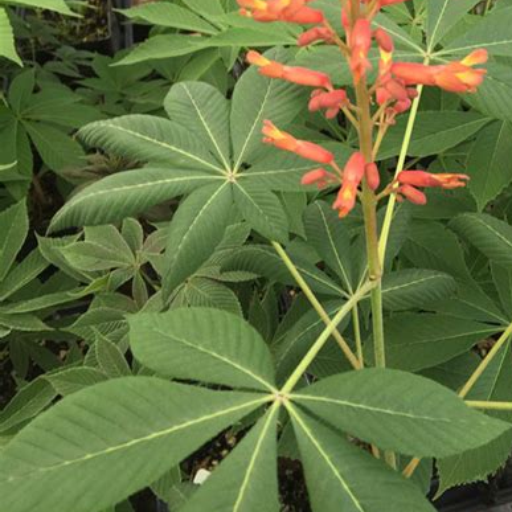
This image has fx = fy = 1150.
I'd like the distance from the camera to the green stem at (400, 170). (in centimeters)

44.4

